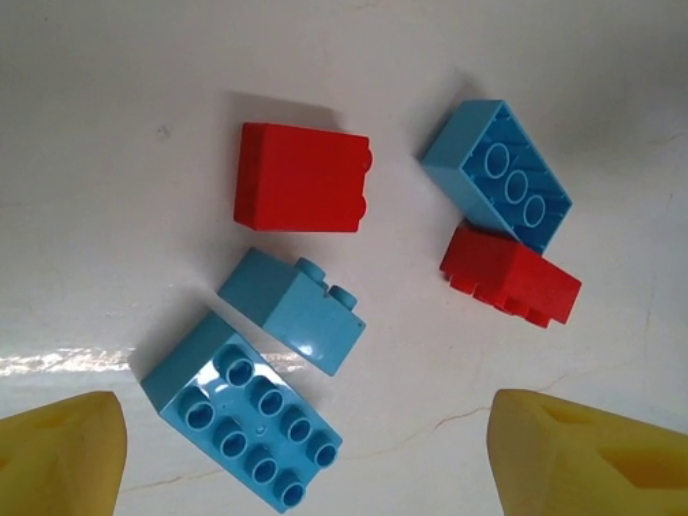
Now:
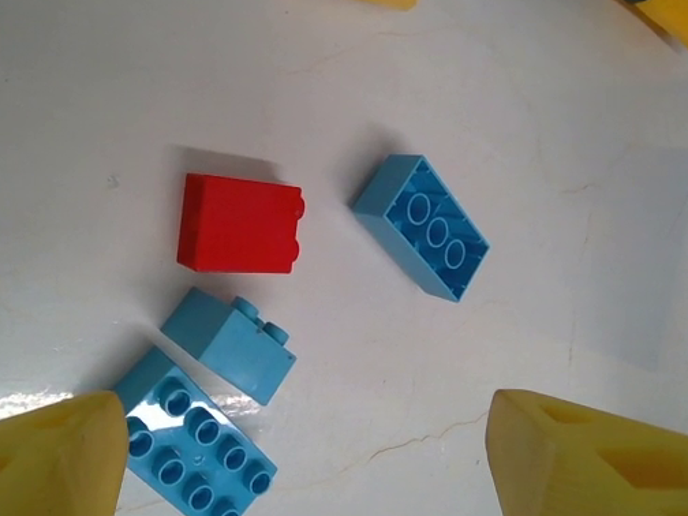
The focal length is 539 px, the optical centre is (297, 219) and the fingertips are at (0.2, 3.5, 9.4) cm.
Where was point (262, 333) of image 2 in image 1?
[329, 298]
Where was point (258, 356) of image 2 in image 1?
[326, 323]
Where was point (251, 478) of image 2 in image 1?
[316, 450]
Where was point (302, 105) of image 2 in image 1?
[368, 45]
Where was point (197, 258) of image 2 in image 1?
[256, 216]
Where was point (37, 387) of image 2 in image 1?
[91, 353]
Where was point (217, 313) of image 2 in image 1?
[281, 276]
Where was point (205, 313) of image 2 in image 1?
[266, 276]
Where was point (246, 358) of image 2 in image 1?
[312, 325]
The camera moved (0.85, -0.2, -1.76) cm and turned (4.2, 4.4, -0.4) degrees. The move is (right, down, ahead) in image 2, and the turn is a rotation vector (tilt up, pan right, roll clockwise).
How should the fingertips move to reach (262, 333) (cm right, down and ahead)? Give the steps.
Same point in image 1: (329, 298)
Lens distortion: small
Corrected for the turn = (329, 298) rotated by (-4.2, -4.4, 0.4) degrees = (287, 339)
Parallax in x = 287 − 262 = 25 px
Pixels from centre = 287 − 297 = -10 px
Depth = (focal length × move right − pixels from centre × move ahead) / parallax = (539 × 0.85 − (-10) × (-1.76)) / 25 = (458.15 − 17.6) / 25 = 440.55 / 25 = 17.6 cm
Right of the camera = (x − centre x) × depth / focal length = (262 − 297) × 17.6 / 539 = -1.1 cm
Down from the camera = (y − centre y) × depth / focal length = (333 − 219) × 17.6 / 539 = 3.7 cm
From the fingertips = (right, down, depth) − fingertips = (-1.1, 3.7, 17.6) − (0.2, 3.5, 9.4) = (-1.3, 0.2, 8.2) cm
Would closing now pinch that exact spot? no
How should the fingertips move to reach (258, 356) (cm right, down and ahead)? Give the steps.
Same point in image 1: (326, 323)
Lens distortion: small
Corrected for the turn = (326, 323) rotated by (-4.2, -4.4, 0.4) degrees = (284, 365)
Parallax in x = 284 − 258 = 26 px
Pixels from centre = 284 − 297 = -13 px
Depth = (focal length × move right − pixels from centre × move ahead) / parallax = (539 × 0.85 − (-13) × (-1.76)) / 26 = (458.15 − 22.88) / 26 = 435.27 / 26 = 16.7 cm
Right of the camera = (x − centre x) × depth / focal length = (258 − 297) × 16.7 / 539 = -1.2 cm
Down from the camera = (y − centre y) × depth / focal length = (356 − 219) × 16.7 / 539 = 4.2 cm
From the fingertips = (right, down, depth) − fingertips = (-1.2, 4.2, 16.7) − (0.2, 3.5, 9.4) = (-1.4, 0.7, 7.3) cm
Would closing now pinch that exact spot? no
